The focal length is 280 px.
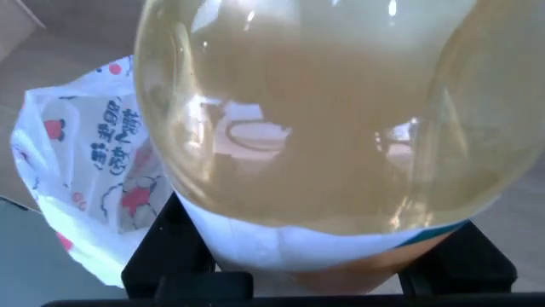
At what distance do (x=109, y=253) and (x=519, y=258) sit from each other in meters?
0.457

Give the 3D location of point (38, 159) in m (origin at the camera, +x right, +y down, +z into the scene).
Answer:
(-0.237, 0.008, 0.279)

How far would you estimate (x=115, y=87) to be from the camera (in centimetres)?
36.7

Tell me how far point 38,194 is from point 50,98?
10.8 cm

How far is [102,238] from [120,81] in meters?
0.207

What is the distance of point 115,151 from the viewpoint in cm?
39.3

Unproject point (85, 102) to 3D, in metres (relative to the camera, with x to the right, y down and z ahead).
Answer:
(-0.241, -0.064, 0.357)

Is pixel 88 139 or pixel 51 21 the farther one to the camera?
pixel 51 21

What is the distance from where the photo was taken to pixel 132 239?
29.6 centimetres

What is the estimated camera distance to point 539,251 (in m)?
0.331

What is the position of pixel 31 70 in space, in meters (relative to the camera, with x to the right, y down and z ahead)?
(-0.507, -0.173, 0.580)

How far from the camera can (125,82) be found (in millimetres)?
374

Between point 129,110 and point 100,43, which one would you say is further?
point 100,43

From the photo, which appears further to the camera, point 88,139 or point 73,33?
point 73,33

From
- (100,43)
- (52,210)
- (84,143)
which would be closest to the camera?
(52,210)

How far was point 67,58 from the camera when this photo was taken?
587 millimetres

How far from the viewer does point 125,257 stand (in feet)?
0.895

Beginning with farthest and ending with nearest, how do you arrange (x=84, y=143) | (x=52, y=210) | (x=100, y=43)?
(x=100, y=43) → (x=84, y=143) → (x=52, y=210)

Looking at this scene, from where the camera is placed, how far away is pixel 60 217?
0.865ft

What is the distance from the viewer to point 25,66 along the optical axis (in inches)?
23.13

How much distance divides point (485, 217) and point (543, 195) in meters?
0.087

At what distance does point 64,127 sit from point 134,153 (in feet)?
0.331
